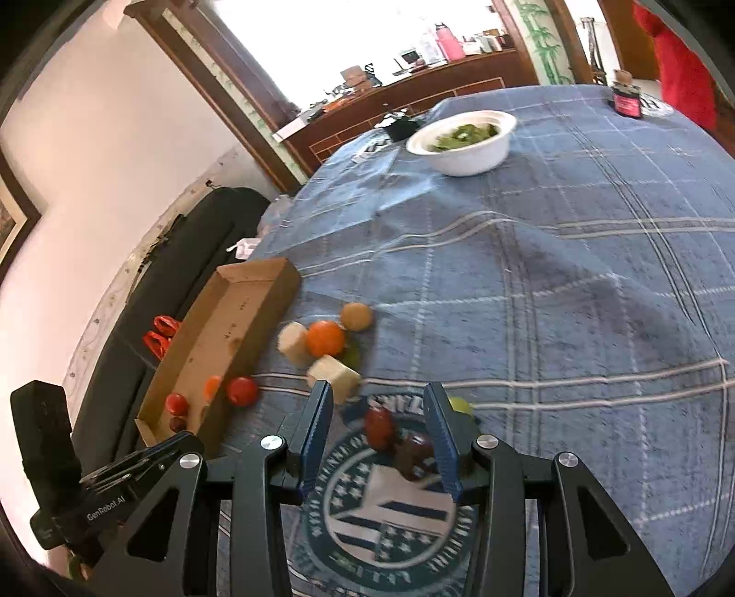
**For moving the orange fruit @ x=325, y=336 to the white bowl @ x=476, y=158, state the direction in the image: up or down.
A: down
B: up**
B

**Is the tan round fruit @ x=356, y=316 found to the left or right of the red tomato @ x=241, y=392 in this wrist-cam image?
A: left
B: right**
B

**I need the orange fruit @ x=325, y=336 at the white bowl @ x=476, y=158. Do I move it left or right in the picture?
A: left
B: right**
B

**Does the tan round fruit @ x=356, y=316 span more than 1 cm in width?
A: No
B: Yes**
B

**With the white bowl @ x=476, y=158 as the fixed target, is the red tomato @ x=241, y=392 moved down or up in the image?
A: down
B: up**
B

